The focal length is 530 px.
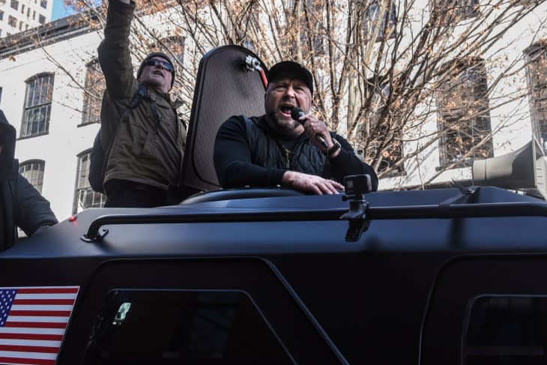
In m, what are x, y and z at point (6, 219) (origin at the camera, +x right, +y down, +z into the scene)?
(-1.37, 0.19, 2.70)

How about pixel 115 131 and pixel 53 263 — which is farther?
pixel 115 131

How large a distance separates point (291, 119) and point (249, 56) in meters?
0.76

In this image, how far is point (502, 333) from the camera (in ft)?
3.55

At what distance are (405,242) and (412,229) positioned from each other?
0.15ft

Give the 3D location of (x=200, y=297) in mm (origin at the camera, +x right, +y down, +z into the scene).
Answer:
(-177, 278, 1275)

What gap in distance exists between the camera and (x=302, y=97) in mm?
2853

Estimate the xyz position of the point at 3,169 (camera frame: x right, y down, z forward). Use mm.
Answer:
(-1443, -72, 2803)

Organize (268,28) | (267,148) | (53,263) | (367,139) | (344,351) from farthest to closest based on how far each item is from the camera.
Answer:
1. (268,28)
2. (367,139)
3. (267,148)
4. (53,263)
5. (344,351)

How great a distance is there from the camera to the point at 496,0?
362 inches

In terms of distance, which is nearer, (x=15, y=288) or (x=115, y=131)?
(x=15, y=288)

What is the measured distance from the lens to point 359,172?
2460 millimetres

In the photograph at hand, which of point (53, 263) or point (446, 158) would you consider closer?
point (53, 263)

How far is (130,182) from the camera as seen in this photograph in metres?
2.89

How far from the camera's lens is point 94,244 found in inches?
57.9

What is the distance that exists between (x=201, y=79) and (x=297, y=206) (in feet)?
5.28

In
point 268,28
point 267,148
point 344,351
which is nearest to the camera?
point 344,351

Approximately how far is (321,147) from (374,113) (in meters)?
6.53

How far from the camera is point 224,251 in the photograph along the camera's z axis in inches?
52.0

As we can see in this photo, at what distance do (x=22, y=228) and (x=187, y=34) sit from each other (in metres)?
7.93

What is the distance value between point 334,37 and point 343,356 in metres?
8.08

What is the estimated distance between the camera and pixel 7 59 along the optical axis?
21.8m

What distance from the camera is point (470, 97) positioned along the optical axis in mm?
10009
